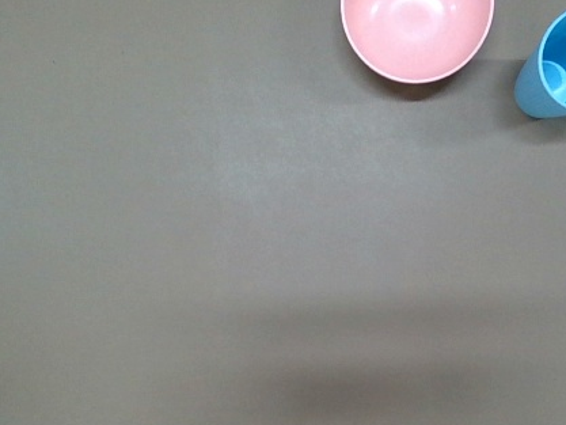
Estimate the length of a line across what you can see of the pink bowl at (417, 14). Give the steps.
Real size ~ 13.3 cm
Edges: (342, 19), (490, 19)
Size in pixels = 490 - 342 = 148 px
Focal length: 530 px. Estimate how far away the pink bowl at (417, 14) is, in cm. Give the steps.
Depth = focal length * real size / size in pixels = 530 * 13.3 / 148 = 47.6 cm
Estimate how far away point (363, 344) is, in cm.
55.5
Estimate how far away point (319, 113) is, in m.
0.528
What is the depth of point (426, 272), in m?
0.543
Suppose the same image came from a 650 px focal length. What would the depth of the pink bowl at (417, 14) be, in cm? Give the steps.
Depth = focal length * real size / size in pixels = 650 * 13.3 / 148 = 58.4 cm
